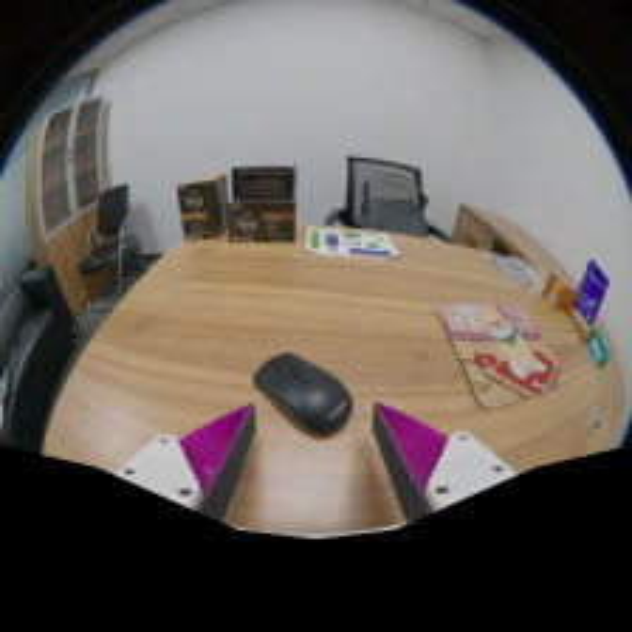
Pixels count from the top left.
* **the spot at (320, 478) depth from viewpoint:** 18.4 cm
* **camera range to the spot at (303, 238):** 53.9 cm
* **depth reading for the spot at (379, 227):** 106.8 cm
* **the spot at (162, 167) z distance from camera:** 136.0 cm
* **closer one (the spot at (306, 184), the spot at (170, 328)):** the spot at (170, 328)
